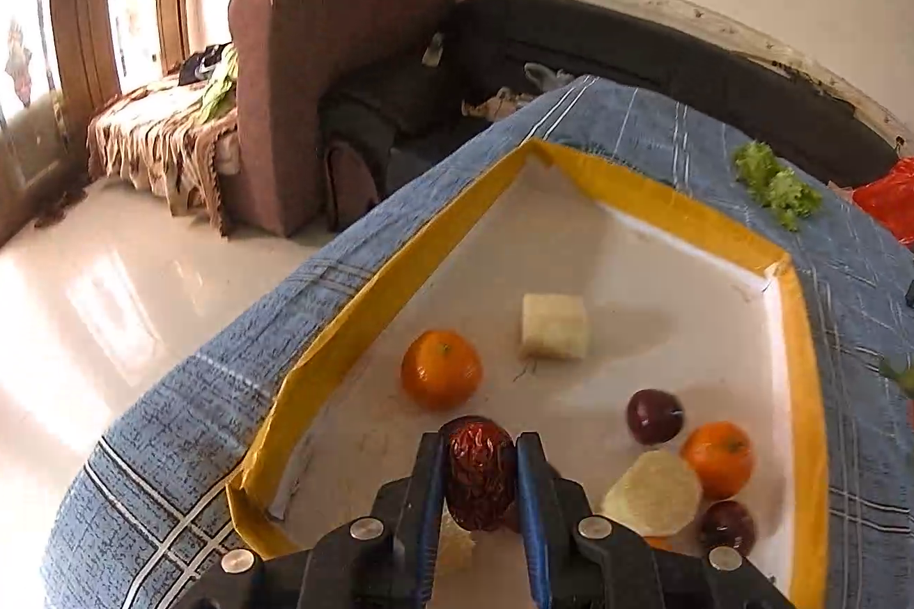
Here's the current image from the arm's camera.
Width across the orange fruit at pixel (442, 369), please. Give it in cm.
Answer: 3.4 centimeters
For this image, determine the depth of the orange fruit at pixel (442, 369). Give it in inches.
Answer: 7.0 inches
